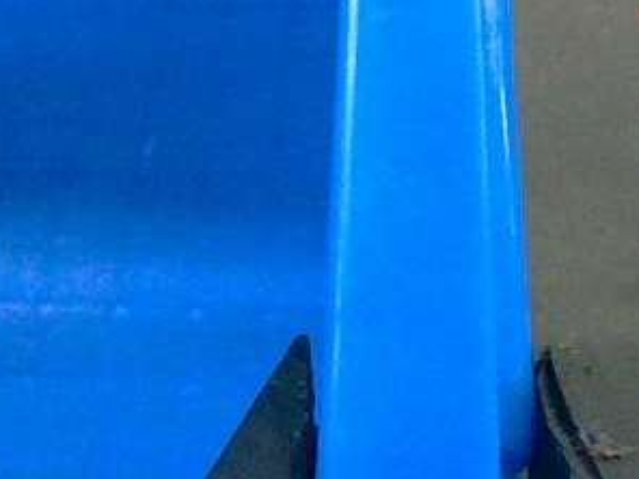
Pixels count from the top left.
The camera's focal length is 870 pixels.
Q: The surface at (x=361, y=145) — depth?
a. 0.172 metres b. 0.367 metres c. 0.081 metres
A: c.
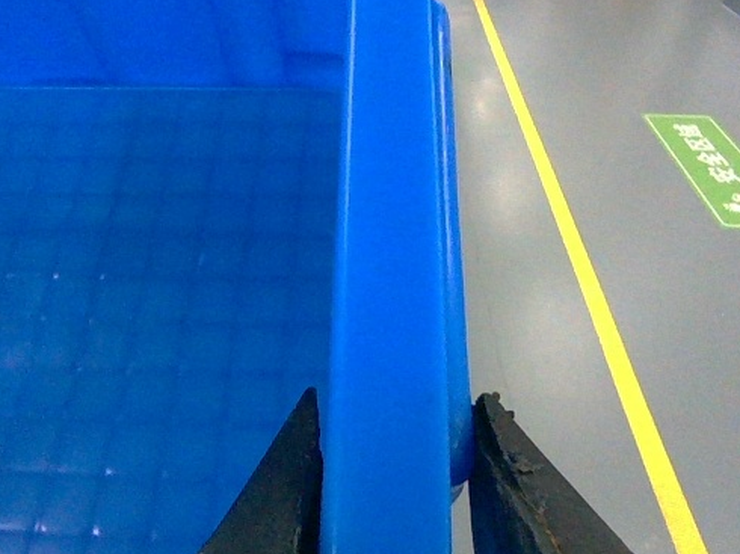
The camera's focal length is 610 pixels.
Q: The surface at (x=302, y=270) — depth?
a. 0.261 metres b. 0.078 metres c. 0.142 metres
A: a.
